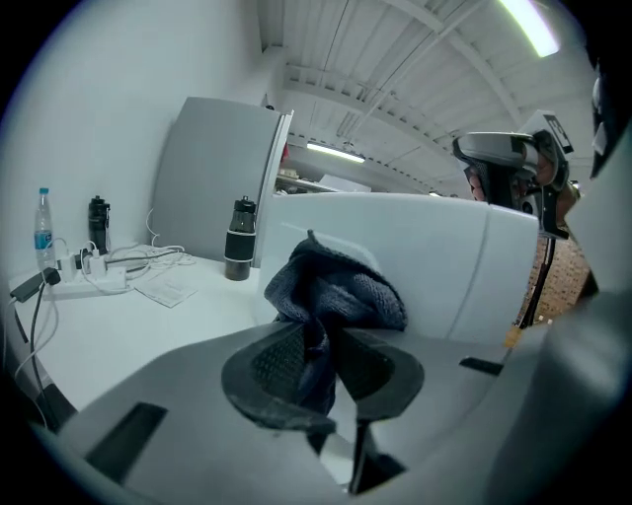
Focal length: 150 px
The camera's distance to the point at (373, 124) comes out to seven feet.
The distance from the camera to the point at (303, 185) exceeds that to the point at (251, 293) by ten feet.
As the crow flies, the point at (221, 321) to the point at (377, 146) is twelve feet.
